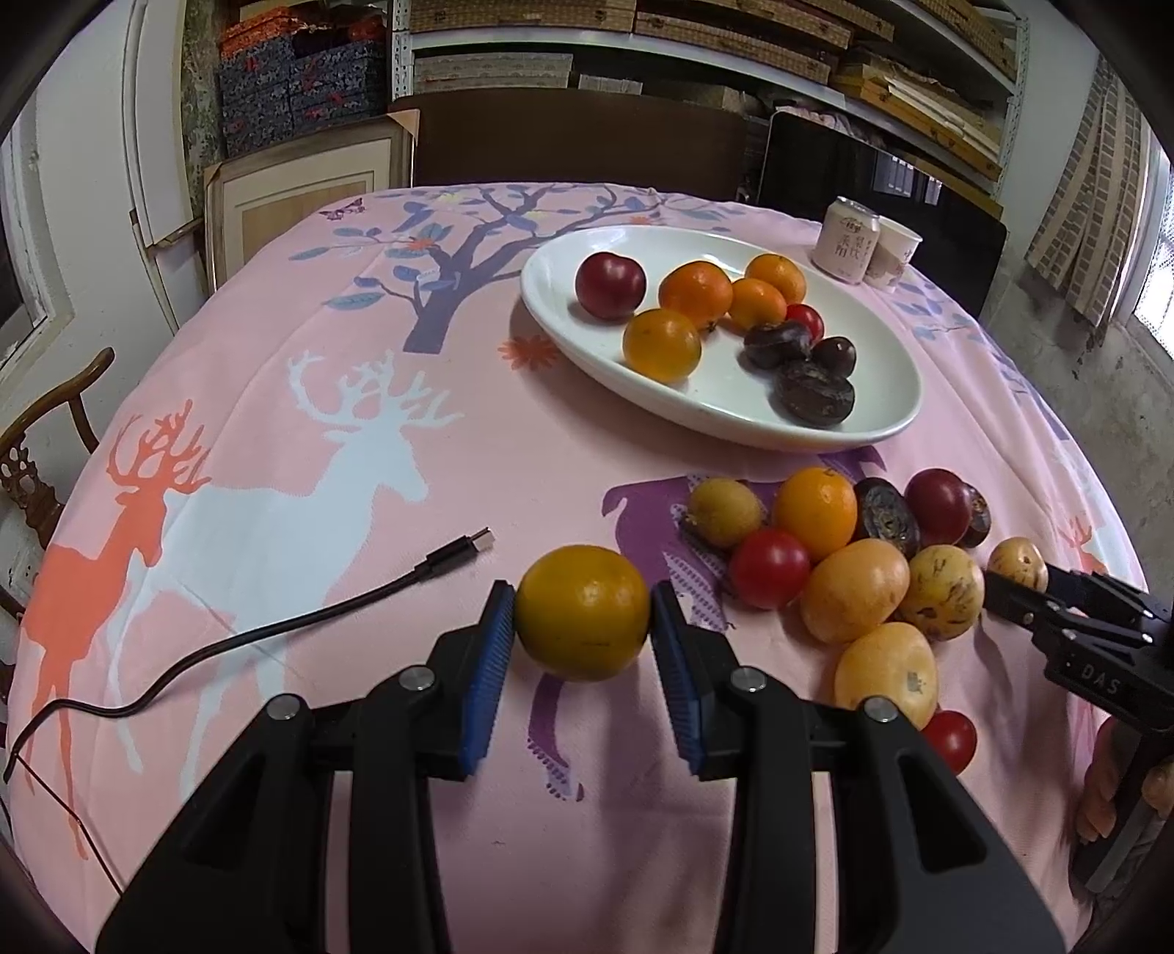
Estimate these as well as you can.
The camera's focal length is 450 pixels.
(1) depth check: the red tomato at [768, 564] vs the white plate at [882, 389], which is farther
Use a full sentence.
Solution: In this photo, of the red tomato at [768, 564] and the white plate at [882, 389], the more distant one is the white plate.
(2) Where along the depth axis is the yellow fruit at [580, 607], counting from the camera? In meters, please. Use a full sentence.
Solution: Measured from the camera, the yellow fruit at [580, 607] is 0.11 meters away.
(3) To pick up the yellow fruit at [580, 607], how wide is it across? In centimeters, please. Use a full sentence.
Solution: The yellow fruit at [580, 607] is roughly 3 centimeters across.
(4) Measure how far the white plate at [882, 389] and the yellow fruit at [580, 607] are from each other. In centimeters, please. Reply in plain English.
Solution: Straight-line distance, the white plate at [882, 389] to the yellow fruit at [580, 607]: 24 centimeters.
